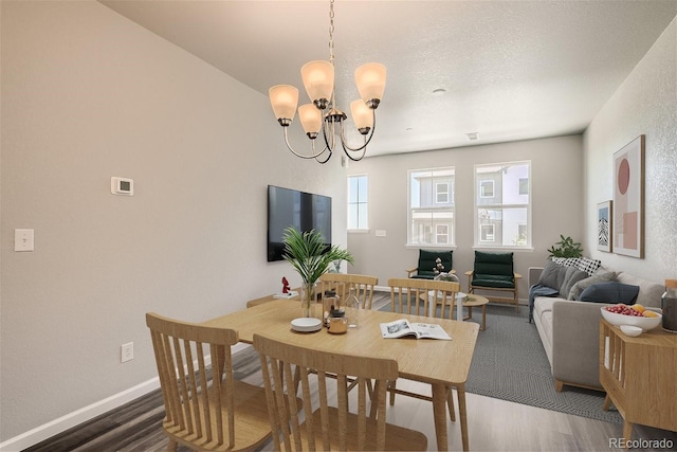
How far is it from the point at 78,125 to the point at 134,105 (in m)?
0.43

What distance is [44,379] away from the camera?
1.96 m

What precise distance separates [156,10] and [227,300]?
2390 mm

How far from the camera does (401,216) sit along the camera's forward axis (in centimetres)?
657

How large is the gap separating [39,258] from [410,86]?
3298 millimetres

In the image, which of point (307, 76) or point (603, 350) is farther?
point (603, 350)

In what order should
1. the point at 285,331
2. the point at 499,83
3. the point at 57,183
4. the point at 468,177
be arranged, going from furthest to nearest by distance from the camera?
the point at 468,177, the point at 499,83, the point at 57,183, the point at 285,331

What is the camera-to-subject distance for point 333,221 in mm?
5234

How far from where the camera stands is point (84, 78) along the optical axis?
2.15 meters

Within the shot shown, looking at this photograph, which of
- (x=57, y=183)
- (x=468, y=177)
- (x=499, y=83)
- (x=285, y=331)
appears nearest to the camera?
(x=285, y=331)

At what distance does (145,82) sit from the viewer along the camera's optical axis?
2520mm

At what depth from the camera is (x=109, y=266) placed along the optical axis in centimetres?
228

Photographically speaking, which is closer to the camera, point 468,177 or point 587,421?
point 587,421

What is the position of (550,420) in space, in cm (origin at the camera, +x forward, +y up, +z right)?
(215, -123, 135)

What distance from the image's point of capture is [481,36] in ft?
8.42

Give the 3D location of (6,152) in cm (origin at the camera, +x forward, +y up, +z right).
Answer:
(181, 39, -177)

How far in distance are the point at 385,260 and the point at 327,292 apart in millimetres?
4985

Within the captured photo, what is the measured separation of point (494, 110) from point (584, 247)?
2.66 meters

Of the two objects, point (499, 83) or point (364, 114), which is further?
point (499, 83)

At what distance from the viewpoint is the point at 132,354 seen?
2.42 meters

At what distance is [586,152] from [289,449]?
570 centimetres

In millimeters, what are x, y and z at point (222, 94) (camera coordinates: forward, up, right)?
(3211, 1240, -1095)

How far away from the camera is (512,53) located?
2805 mm
